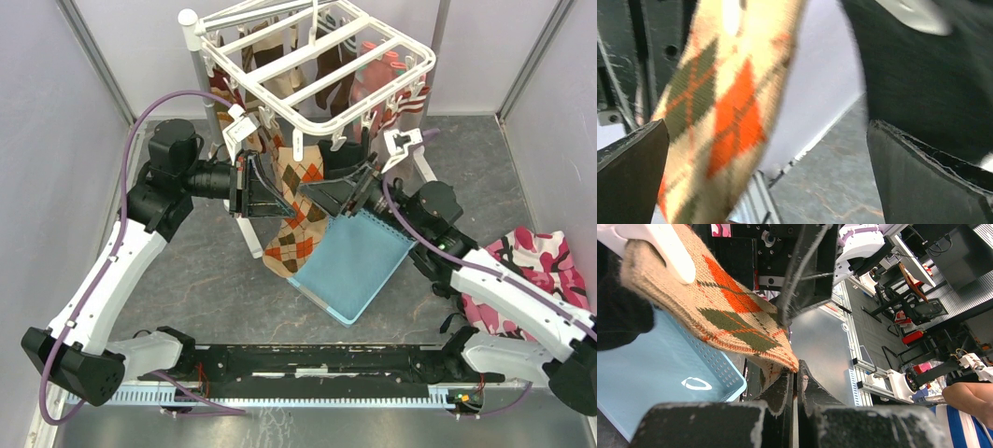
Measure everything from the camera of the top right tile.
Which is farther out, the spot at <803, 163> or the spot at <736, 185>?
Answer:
The spot at <803, 163>.
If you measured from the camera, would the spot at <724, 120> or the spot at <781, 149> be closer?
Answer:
The spot at <724, 120>.
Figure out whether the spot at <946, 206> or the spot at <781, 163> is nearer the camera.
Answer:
The spot at <946, 206>.
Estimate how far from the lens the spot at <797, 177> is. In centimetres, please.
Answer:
75.8cm.
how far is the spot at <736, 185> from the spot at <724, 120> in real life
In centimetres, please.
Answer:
2.5cm.
